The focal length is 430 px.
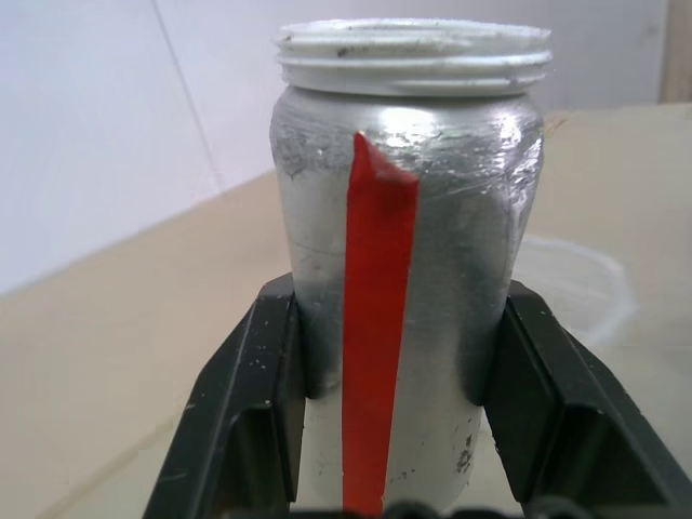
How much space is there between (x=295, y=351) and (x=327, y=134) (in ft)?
0.123

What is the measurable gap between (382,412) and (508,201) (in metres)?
0.041

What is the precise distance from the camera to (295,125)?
0.064m

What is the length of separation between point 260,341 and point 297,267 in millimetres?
14

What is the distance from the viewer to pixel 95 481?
21.3 cm

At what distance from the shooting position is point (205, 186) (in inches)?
26.40

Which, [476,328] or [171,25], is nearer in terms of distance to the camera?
[476,328]

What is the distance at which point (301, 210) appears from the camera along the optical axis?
0.067 metres

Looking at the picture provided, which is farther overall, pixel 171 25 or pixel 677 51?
pixel 677 51

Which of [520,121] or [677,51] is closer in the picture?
[520,121]

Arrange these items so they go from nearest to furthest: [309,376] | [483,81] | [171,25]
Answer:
1. [483,81]
2. [309,376]
3. [171,25]

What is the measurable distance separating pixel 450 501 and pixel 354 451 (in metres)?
0.033

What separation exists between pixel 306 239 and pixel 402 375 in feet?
0.091

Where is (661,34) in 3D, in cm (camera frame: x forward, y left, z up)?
(82.1, -61.1, 44.7)

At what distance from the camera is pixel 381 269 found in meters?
0.060

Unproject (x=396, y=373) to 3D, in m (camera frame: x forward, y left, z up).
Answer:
(0.069, -0.008, -0.018)

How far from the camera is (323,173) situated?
0.203ft

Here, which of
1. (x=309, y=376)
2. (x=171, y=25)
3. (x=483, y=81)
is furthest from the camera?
(x=171, y=25)

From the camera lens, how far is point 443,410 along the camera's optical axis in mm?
77

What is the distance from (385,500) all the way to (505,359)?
4.0cm

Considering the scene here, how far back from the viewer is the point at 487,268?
6.5cm

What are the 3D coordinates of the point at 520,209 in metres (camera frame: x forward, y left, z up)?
(0.066, -0.027, 0.008)

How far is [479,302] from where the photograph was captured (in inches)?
2.66
